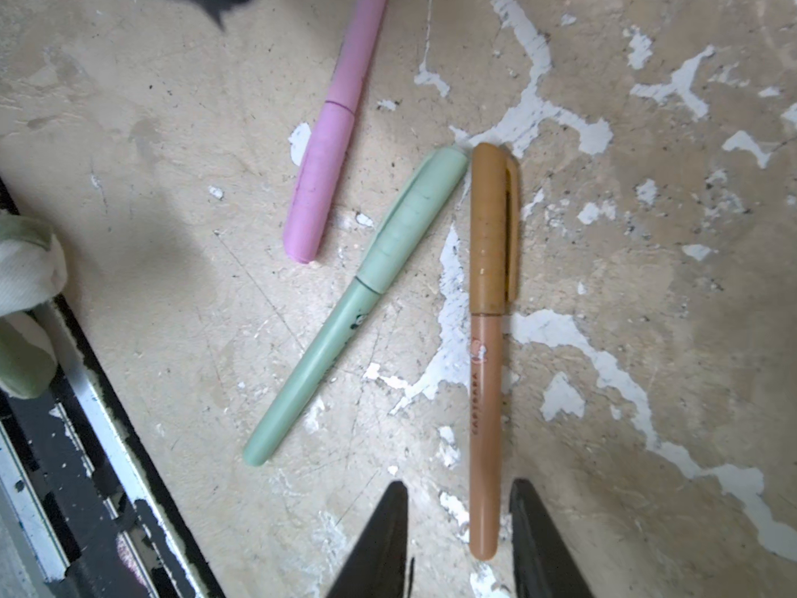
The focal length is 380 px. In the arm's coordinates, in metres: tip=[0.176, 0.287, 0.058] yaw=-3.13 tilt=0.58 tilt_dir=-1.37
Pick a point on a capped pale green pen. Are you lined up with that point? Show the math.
Capped pale green pen: pixel (335, 332)
Where the gripper would land: (469, 455)
Offset right in the image ≈ -0.051 m
Offset up in the image ≈ 0.040 m
Image right, in the arm's axes = (cos(yaw), sin(yaw)) = (cos(-3.13), sin(-3.13)) = (-1.000, -0.012)
Image up, in the arm's axes = (-sin(yaw), cos(yaw)) = (0.012, -1.000)
Move = offset right × image right + offset up × image up = -0.051 × (-1.000, -0.012) + 0.040 × (0.012, -1.000) = (0.051, -0.039) m
Target = tip + move = (0.176, 0.287) + (0.051, -0.039) = (0.227, 0.248) m
Length of the move = √(0.051² + (-0.039)²) = 0.064 m
Lined up (within 0.02 m)? 0.064 ≥ 0.02, so no
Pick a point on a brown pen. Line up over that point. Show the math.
Brown pen: pixel (485, 372)
Where the gripper would land: (469, 455)
Offset right in the image ≈ 0.005 m
Offset up in the image ≈ 0.027 m
Image right, in the arm's axes = (cos(yaw), sin(yaw)) = (cos(-3.13), sin(-3.13)) = (-1.000, -0.012)
Image up, in the arm's axes = (-sin(yaw), cos(yaw)) = (0.012, -1.000)
Move = offset right × image right + offset up × image up = 0.005 × (-1.000, -0.012) + 0.027 × (0.012, -1.000) = (-0.005, -0.027) m
Target = tip + move = (0.176, 0.287) + (-0.005, -0.027) = (0.171, 0.260) m
Length of the move = √((-0.005)² + (-0.027)²) = 0.027 m
Lined up before the move (within 0.02 m)? 0.027 ≥ 0.02, so no
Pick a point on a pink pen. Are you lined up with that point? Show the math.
Pink pen: pixel (332, 130)
Where the gripper would land: (469, 455)
Offset right in the image ≈ -0.053 m
Offset up in the image ≈ 0.111 m
Image right, in the arm's axes = (cos(yaw), sin(yaw)) = (cos(-3.13), sin(-3.13)) = (-1.000, -0.012)
Image up, in the arm's axes = (-sin(yaw), cos(yaw)) = (0.012, -1.000)
Move = offset right × image right + offset up × image up = -0.053 × (-1.000, -0.012) + 0.111 × (0.012, -1.000) = (0.054, -0.110) m
Target = tip + move = (0.176, 0.287) + (0.054, -0.110) = (0.230, 0.177) m
Length of the move = √(0.054² + (-0.110)²) = 0.123 m
Lined up (within 0.02 m)? 0.123 ≥ 0.02, so no
